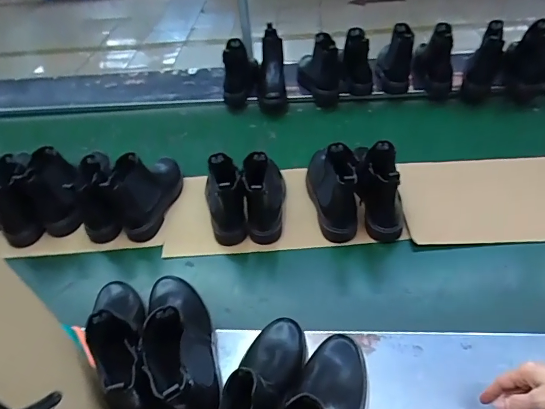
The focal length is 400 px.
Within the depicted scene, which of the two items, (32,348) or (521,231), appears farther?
(521,231)

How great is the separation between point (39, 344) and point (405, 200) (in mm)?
865

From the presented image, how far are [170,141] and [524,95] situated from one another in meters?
1.034

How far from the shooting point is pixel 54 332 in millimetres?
491

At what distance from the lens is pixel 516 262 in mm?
767

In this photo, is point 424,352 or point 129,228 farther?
point 129,228

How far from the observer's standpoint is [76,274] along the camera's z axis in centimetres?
83.3

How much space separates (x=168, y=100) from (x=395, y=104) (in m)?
0.713

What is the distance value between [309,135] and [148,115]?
1.694 feet

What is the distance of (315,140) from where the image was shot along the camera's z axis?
1141 mm

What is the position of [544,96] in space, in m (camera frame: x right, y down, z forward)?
(0.766, -0.304, 1.121)

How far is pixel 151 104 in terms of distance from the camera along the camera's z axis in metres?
1.289

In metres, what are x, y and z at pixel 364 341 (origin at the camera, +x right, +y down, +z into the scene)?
(0.146, 0.220, 0.636)

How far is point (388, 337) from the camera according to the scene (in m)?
0.639

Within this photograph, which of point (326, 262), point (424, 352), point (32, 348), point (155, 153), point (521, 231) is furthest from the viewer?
point (155, 153)

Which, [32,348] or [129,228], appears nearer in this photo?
[32,348]

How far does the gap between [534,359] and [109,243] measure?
0.820 meters

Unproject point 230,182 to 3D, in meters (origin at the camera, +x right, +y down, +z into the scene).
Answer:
(-0.079, -0.041, 0.743)

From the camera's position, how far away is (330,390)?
51.2 centimetres

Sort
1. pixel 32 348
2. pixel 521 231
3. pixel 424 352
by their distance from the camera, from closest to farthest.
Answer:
pixel 32 348 < pixel 424 352 < pixel 521 231

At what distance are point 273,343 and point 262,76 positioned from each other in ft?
2.924

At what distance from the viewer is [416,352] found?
24.51 inches

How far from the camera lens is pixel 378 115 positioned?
3.744ft
